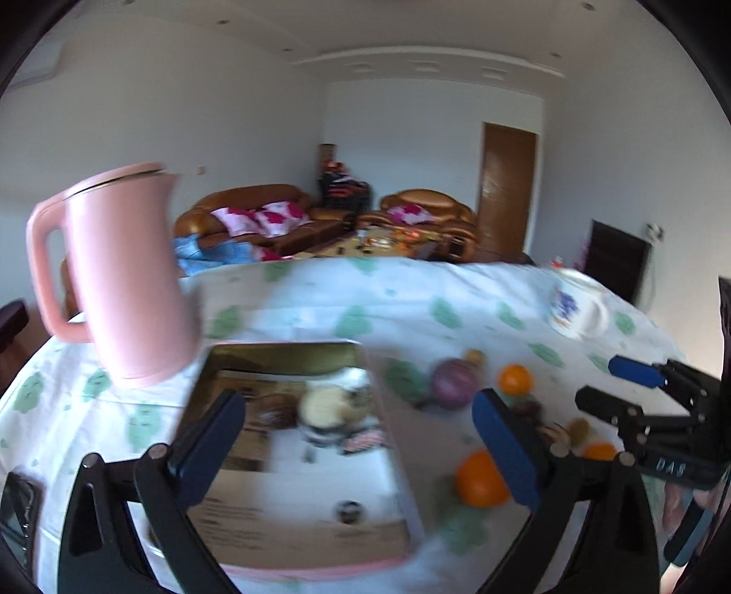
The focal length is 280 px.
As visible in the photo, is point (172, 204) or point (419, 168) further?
point (419, 168)

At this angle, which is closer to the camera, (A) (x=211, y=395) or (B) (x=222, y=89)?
(A) (x=211, y=395)

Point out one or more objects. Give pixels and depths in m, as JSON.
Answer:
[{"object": "tin box", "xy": [283, 354], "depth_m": 0.258}]

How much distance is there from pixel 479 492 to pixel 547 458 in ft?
0.375

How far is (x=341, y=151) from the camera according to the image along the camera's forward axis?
4061 millimetres

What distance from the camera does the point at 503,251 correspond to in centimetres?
388.6

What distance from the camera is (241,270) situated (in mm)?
391

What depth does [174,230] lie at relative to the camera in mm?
2083

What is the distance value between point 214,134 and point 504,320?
122.06 inches

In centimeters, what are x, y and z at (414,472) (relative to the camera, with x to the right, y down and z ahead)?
(4.4, 12.2, 18.6)

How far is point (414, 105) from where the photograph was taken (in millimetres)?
3381

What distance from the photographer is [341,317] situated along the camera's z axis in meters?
0.382

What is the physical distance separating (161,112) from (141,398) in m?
2.730

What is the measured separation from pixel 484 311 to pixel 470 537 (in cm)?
35.6

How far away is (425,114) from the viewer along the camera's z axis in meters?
3.396

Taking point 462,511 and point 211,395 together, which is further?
point 211,395

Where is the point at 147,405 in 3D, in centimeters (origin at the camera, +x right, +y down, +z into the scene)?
(-21.1, 9.4, 21.1)

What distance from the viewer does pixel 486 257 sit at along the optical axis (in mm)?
3745
